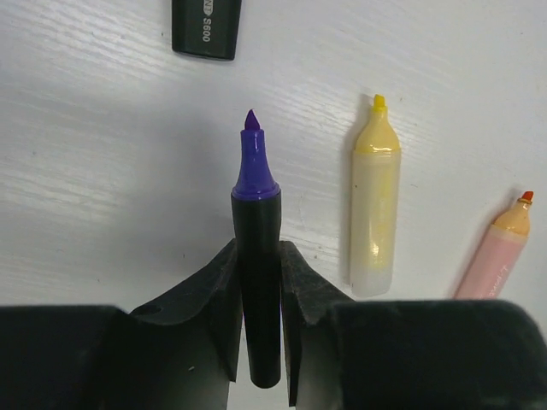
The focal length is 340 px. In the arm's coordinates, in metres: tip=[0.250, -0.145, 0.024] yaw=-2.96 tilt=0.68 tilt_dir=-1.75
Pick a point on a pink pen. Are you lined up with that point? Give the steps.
Pink pen: at (506, 238)
Where the gripper would land if lowered vertically: (262, 246)
Offset right in the image ≈ 0.146 m
Offset up in the image ≈ -0.014 m (measured parallel to the ground, though from here the point appears above the landing spot)
Image right, in the arm's axes = (cos(yaw), sin(yaw)) = (cos(-2.96), sin(-2.96)) = (-0.984, -0.181)
Image up, in the arm's axes = (-sin(yaw), cos(yaw)) = (0.181, -0.984)
Move = offset right · image right + offset up · image up = 0.146 · (-0.984, -0.181) + (-0.014) · (0.181, -0.984) = (-0.146, -0.013) m
Goal = tip + move = (0.250, -0.145) + (-0.146, -0.013) = (0.104, -0.158) m
Length of the move = √((-0.146)² + (-0.013)²) = 0.147 m
Lined up (within 0.02 m)? 0.147 ≥ 0.02, so no
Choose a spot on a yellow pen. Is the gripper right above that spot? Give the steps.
Yellow pen: at (377, 153)
Where the gripper would land if lowered vertically: (262, 246)
Offset right in the image ≈ 0.055 m
Offset up in the image ≈ 0.039 m
Image right, in the arm's axes = (cos(yaw), sin(yaw)) = (cos(-2.96), sin(-2.96)) = (-0.984, -0.181)
Image up, in the arm's axes = (-sin(yaw), cos(yaw)) = (0.181, -0.984)
Move = offset right · image right + offset up · image up = 0.055 · (-0.984, -0.181) + 0.039 · (0.181, -0.984) = (-0.047, -0.048) m
Goal = tip + move = (0.250, -0.145) + (-0.047, -0.048) = (0.203, -0.193) m
Length of the move = √((-0.047)² + (-0.048)²) = 0.067 m
Lined up (within 0.02 m)? 0.067 ≥ 0.02, so no
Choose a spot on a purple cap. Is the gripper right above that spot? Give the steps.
Purple cap: at (255, 185)
Where the gripper would land if lowered vertically: (262, 246)
Offset right in the image ≈ -0.011 m
Offset up in the image ≈ 0.035 m
Image right, in the arm's axes = (cos(yaw), sin(yaw)) = (cos(-2.96), sin(-2.96)) = (-0.984, -0.181)
Image up, in the arm's axes = (-sin(yaw), cos(yaw)) = (0.181, -0.984)
Move = offset right · image right + offset up · image up = -0.011 · (-0.984, -0.181) + 0.035 · (0.181, -0.984) = (0.017, -0.032) m
Goal = tip + move = (0.250, -0.145) + (0.017, -0.032) = (0.267, -0.177) m
Length of the move = √(0.017² + (-0.032)²) = 0.036 m
Lined up (within 0.02 m)? 0.036 ≥ 0.02, so no
